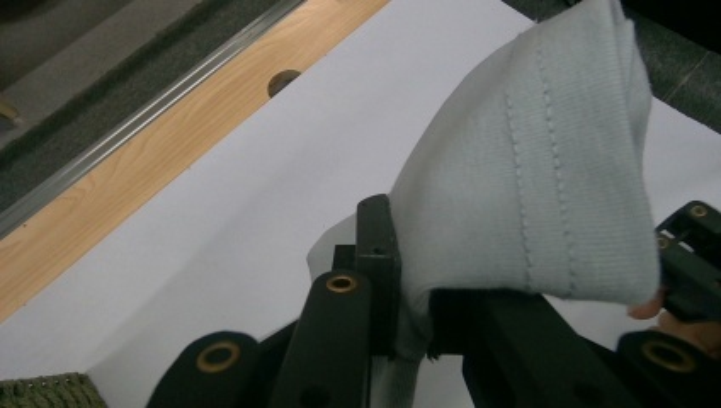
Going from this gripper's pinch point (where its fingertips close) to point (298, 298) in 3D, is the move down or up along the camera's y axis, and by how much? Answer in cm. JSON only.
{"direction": "down", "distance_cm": 7.9}

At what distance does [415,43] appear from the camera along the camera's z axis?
0.42 meters

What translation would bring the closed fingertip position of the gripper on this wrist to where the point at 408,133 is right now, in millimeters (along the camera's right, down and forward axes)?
(40, -81, 270)

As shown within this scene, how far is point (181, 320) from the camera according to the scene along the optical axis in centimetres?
34.0

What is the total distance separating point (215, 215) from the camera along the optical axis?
1.216ft

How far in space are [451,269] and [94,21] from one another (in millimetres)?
1645

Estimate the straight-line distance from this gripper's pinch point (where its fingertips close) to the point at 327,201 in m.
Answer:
0.26

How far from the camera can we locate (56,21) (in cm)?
127.2

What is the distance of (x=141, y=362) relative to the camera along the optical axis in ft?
1.08

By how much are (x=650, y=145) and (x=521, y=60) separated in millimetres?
377

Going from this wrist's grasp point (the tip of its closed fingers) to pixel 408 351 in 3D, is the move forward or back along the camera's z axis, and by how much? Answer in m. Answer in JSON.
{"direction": "back", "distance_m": 0.028}

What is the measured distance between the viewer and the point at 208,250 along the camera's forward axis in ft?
1.18

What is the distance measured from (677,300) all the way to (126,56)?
1489 mm

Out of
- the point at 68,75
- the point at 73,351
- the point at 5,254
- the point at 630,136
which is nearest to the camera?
the point at 630,136

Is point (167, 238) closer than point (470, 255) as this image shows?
No

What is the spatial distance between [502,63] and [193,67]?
1.31 metres

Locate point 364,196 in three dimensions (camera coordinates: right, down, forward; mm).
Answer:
(4, -8, 366)

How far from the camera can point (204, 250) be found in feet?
1.18

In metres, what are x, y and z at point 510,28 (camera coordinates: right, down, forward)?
(0.170, -0.200, 0.416)

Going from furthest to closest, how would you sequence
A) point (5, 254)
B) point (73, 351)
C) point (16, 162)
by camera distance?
point (16, 162)
point (5, 254)
point (73, 351)

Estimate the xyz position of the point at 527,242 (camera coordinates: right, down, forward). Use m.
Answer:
(0.033, 0.007, 0.072)

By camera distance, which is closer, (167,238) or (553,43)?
(553,43)

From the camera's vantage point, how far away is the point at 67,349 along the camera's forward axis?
1.111ft

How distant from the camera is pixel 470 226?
77 millimetres

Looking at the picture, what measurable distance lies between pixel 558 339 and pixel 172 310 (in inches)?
14.20

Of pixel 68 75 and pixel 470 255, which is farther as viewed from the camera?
pixel 68 75

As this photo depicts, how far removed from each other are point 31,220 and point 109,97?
0.95 metres
